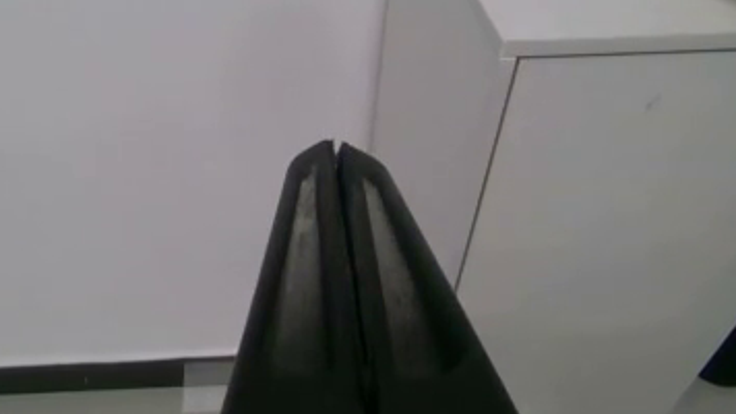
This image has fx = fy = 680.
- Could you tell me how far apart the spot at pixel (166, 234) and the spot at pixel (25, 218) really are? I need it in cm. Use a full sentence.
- The 3D distance between the spot at pixel (166, 234) and the spot at pixel (25, 218) comes to 14.1 centimetres.
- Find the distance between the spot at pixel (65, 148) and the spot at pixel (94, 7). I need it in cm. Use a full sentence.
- The distance from the spot at pixel (65, 148) to the spot at pixel (94, 7) is 14.8 centimetres.
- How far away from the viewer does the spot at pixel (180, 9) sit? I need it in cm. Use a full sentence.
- Looking through the camera, the spot at pixel (180, 9) is about 51.9 centimetres away.
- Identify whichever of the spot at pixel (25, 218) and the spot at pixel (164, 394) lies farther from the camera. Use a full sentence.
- Of the two, the spot at pixel (25, 218) and the spot at pixel (164, 394), the farther is the spot at pixel (164, 394).
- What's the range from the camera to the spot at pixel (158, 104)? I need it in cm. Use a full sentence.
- Relative to the camera, the spot at pixel (158, 104) sits at a depth of 57.5 centimetres.
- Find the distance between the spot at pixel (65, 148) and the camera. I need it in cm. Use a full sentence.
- The spot at pixel (65, 148) is at a depth of 59.0 centimetres.
